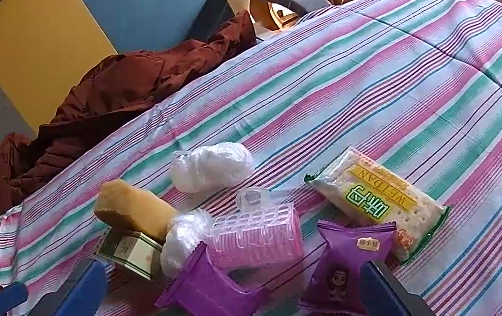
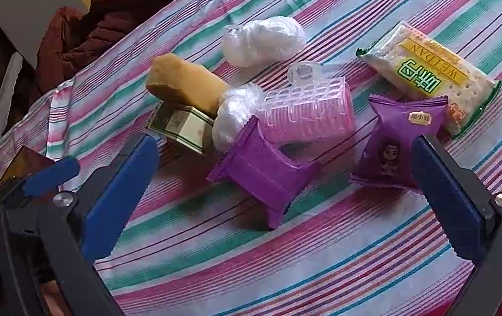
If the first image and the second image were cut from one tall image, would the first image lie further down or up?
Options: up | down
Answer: up
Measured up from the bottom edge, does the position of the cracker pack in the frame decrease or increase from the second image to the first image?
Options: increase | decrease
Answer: decrease
